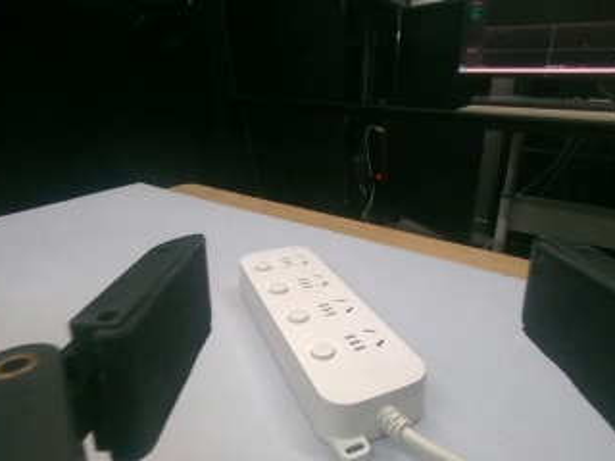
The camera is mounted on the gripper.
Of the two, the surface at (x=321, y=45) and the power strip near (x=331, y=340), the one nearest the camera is the power strip near (x=331, y=340).
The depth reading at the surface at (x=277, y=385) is 0.27 m.
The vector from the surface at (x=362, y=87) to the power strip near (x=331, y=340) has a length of 1.84 m.
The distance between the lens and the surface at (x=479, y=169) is 2.00 m.
